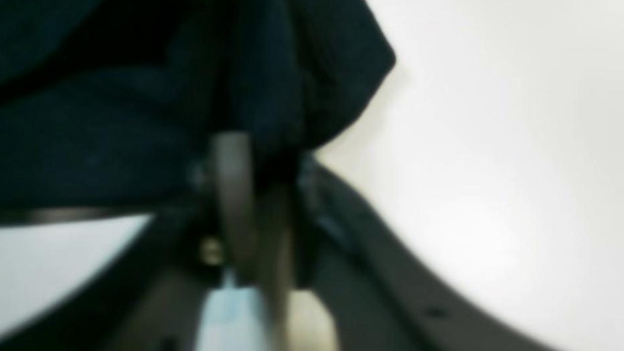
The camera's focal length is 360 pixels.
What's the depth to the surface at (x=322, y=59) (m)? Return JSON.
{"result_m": 0.122}

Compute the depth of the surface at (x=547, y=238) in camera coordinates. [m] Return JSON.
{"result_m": 0.126}

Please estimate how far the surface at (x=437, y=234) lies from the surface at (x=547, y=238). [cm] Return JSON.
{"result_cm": 3.6}

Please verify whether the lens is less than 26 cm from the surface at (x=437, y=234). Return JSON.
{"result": true}

